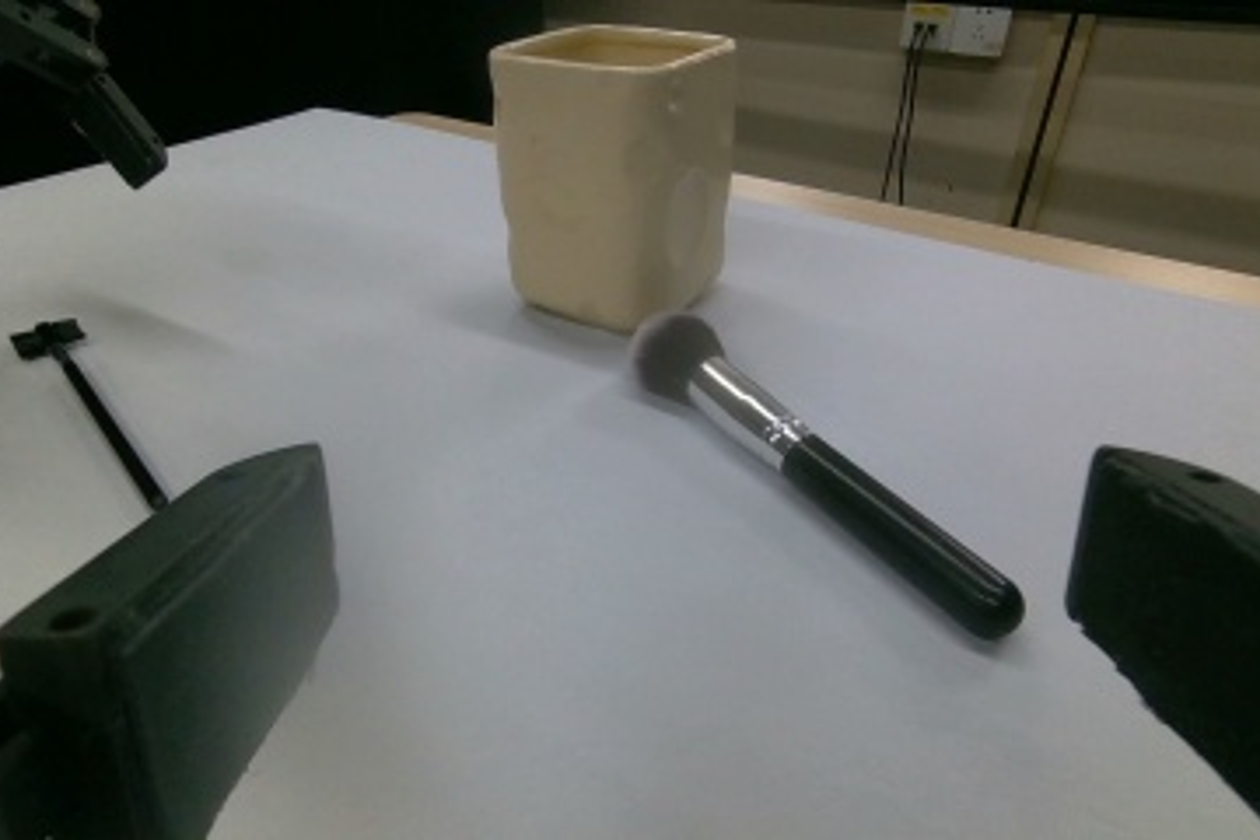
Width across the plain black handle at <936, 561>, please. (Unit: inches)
Somewhere near 0.6 inches.
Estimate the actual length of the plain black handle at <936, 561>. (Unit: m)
Estimated 0.078 meters.
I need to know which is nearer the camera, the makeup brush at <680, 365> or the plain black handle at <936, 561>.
The plain black handle is nearer.
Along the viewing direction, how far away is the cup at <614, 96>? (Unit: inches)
The cup at <614, 96> sits about 10.5 inches away.
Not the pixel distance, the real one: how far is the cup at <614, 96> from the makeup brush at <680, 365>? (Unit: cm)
Straight line: 9.8 centimeters.
